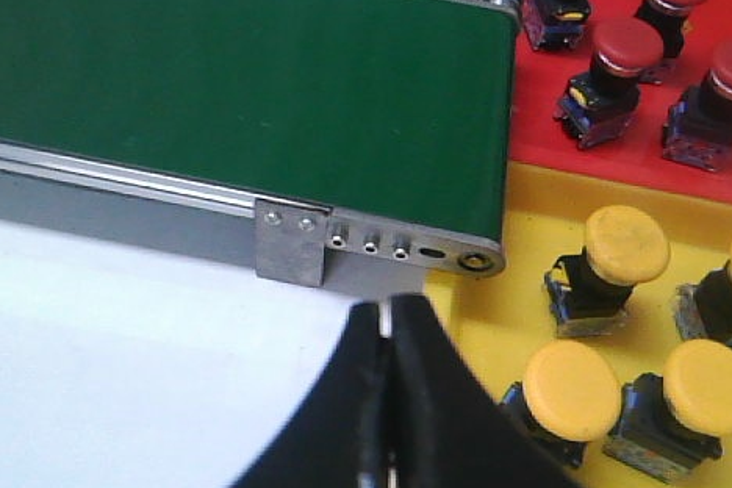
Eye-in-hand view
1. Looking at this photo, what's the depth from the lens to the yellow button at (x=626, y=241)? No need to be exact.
The camera is 34 centimeters from the yellow button at (x=626, y=241).
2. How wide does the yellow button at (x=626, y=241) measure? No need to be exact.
Roughly 4 centimeters.
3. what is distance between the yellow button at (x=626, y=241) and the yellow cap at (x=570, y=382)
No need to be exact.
Around 7 centimeters.
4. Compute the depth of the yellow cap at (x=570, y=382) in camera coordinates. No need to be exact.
Close to 30 centimeters.
